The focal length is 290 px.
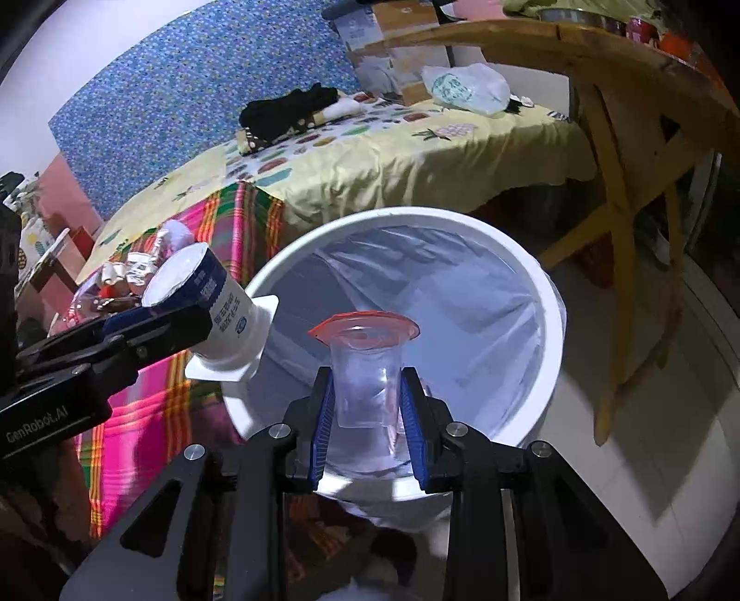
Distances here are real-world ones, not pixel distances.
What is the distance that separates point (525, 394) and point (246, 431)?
160 mm

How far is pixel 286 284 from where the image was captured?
0.251 m

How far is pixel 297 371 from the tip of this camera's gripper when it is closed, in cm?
14.4

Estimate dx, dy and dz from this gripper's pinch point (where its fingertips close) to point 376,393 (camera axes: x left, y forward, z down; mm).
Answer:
(-4, -19, -2)

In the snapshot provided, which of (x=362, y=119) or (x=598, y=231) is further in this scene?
(x=362, y=119)

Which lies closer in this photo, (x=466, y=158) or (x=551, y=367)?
(x=551, y=367)

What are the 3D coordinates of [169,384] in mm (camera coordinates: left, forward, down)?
(159, 187, 64)

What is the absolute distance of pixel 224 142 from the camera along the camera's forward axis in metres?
1.132

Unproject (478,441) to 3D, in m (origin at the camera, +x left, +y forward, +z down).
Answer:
(-0.033, 0.070, 0.039)

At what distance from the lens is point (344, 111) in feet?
3.007

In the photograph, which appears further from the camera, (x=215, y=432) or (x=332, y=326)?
(x=215, y=432)

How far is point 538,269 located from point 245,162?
0.988m

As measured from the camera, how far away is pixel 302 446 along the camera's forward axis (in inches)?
2.83

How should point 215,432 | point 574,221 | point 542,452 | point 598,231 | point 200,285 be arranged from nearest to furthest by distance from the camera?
point 542,452 < point 200,285 < point 215,432 < point 598,231 < point 574,221

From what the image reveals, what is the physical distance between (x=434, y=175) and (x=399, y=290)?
41.5cm

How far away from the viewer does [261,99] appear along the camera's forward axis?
3.447 feet

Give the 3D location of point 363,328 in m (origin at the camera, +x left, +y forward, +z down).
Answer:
(0.000, 0.112, 0.008)

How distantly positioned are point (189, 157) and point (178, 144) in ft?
0.325

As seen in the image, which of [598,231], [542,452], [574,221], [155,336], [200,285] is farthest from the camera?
[574,221]

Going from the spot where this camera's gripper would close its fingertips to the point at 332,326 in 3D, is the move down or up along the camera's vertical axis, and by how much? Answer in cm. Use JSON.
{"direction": "up", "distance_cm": 2.9}

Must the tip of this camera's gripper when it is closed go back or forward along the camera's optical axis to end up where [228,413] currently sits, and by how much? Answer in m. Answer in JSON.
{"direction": "forward", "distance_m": 0.035}

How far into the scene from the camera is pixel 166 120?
91.2cm

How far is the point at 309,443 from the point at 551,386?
0.404 feet

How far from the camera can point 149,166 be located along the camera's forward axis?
1.020 meters

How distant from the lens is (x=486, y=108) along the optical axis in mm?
661

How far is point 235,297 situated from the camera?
138 millimetres

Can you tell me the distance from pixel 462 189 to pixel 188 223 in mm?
598
